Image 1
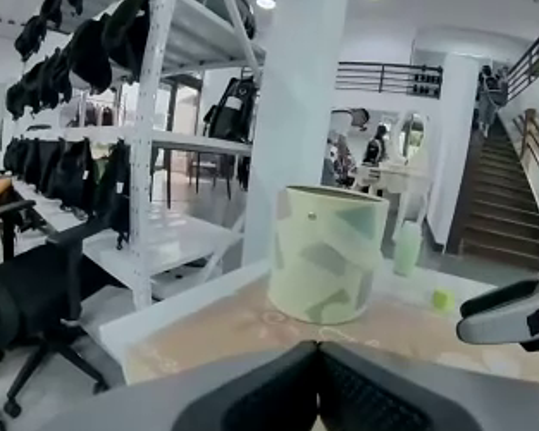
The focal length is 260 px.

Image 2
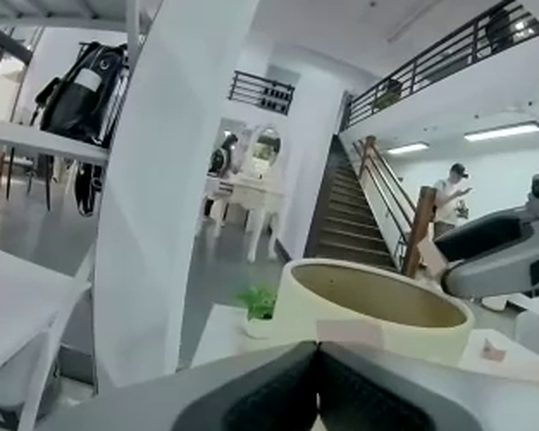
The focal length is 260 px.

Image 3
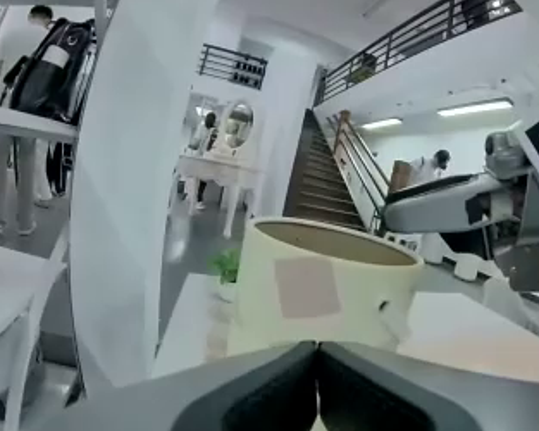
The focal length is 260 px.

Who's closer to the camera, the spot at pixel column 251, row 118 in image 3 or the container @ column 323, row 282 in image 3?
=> Closer: the container @ column 323, row 282 in image 3
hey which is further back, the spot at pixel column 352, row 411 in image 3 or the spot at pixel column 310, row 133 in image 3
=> It's the spot at pixel column 310, row 133 in image 3.
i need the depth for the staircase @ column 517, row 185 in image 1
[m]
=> 2.90 m, roughly.
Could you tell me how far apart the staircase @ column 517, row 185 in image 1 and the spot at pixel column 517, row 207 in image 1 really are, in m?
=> I get 0.58 m.
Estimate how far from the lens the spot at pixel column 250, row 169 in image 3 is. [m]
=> Somewhere near 2.76 m.
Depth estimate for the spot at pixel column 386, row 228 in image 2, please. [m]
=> That's 3.93 m.
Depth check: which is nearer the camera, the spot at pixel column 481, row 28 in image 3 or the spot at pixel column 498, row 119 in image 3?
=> The spot at pixel column 481, row 28 in image 3 is nearer.
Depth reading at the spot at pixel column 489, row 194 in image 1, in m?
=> 2.93 m, roughly.
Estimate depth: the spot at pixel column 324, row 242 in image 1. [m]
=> It's about 0.33 m away.
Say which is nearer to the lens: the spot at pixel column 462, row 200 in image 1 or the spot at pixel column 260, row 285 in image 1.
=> The spot at pixel column 260, row 285 in image 1 is closer to the camera.
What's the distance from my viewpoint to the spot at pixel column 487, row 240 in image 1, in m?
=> Looks like 2.47 m.
